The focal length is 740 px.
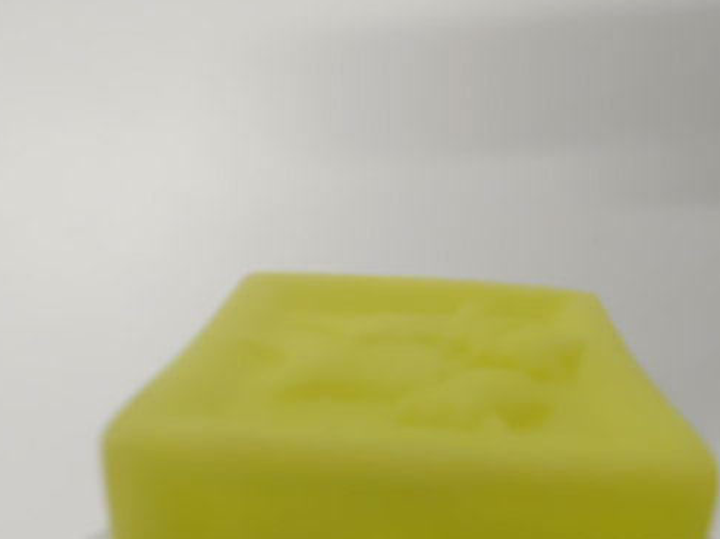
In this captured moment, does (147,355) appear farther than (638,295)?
Yes

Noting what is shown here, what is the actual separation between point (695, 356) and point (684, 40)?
0.127 m

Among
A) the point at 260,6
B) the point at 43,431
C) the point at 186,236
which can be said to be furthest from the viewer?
the point at 43,431

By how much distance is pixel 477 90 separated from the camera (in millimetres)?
280

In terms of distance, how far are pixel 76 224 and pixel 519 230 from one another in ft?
0.579

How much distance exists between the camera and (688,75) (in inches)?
10.75

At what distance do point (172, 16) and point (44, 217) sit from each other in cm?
9.5

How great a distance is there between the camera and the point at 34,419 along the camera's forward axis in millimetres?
333

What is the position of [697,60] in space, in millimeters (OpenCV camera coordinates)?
(125, -78, 271)

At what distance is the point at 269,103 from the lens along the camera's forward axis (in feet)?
0.944

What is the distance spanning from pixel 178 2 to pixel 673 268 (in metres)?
0.216

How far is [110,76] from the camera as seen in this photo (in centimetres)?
29.0

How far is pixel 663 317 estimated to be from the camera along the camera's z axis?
0.981ft

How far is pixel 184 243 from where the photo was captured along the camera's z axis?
0.306 meters

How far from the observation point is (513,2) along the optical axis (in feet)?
0.889

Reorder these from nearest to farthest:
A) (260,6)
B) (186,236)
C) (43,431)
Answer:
(260,6)
(186,236)
(43,431)

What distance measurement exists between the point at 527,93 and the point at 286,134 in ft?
0.305

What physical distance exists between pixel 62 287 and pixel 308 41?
0.142 m

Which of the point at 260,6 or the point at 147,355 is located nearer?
the point at 260,6

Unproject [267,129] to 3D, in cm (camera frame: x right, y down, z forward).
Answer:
(-3.5, -5.4, 29.0)

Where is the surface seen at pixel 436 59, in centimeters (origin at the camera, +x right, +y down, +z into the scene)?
(2.9, -7.9, 27.8)

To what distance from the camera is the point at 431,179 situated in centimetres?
29.1
